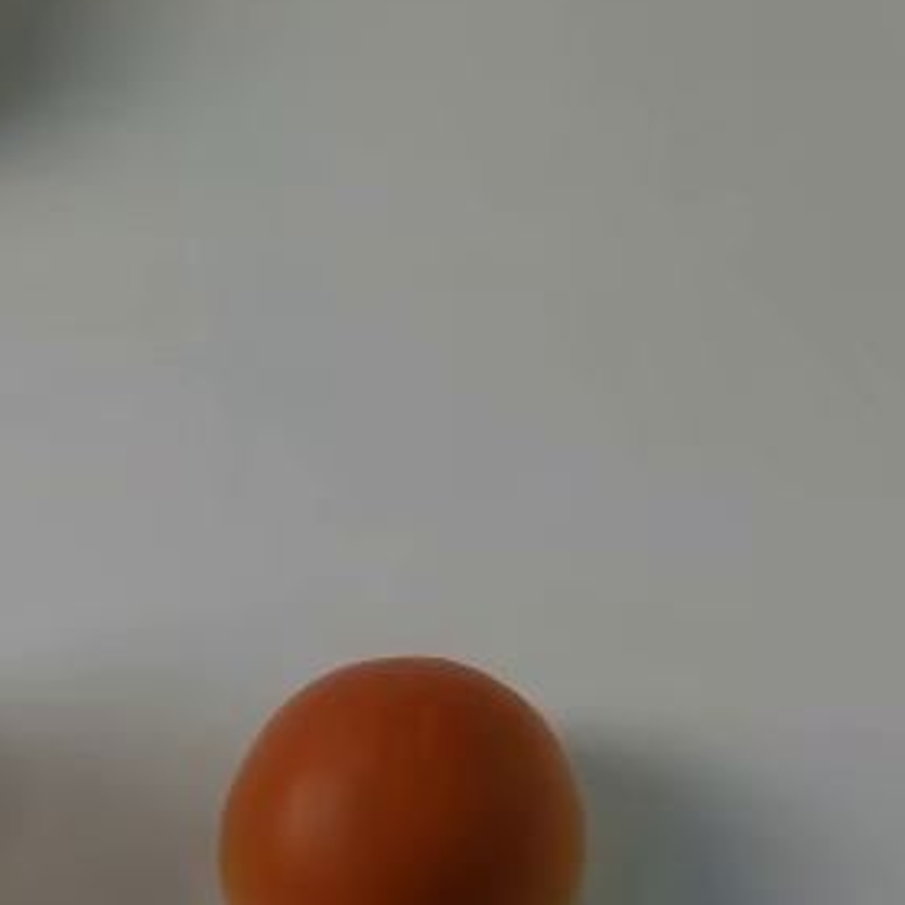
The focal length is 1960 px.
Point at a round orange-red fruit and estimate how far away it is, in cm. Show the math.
Position in the image: (402, 841)
Opposite edges: (222, 838), (584, 838)
Size in pixels = 584 - 222 = 362 px
Physical size ~ 6.4 cm
Depth = focal length * physical size / size in pixels = 1960 * 6.4 / 362 = 34.7 cm
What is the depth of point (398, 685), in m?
0.353
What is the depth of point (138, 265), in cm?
49.7
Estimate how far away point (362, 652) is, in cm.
42.0
